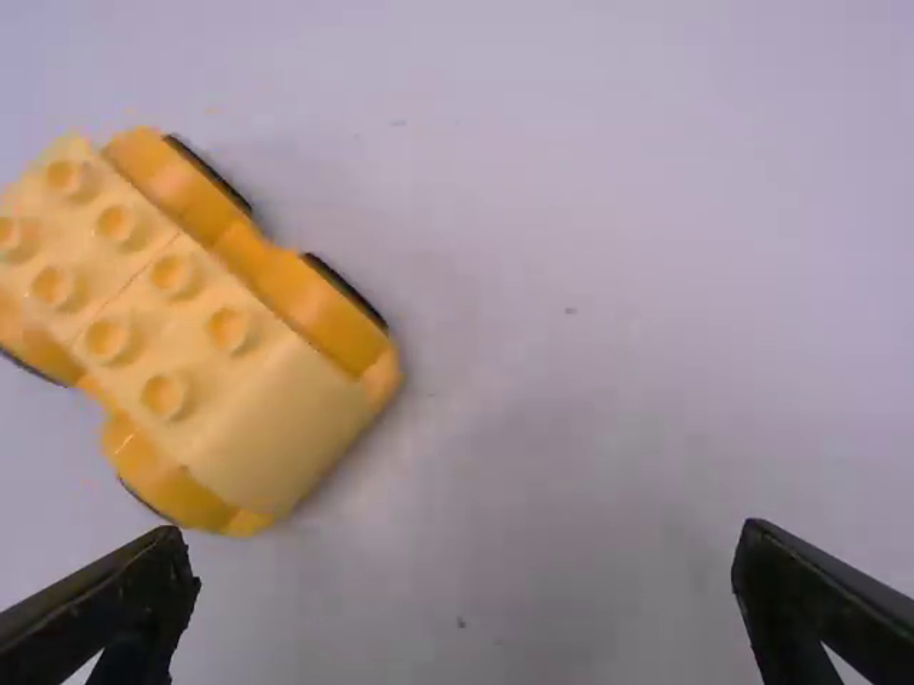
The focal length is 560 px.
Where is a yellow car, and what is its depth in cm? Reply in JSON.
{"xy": [187, 328], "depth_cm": 10.3}
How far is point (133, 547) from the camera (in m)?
0.082
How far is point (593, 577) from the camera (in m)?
0.125
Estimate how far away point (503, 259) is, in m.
0.144
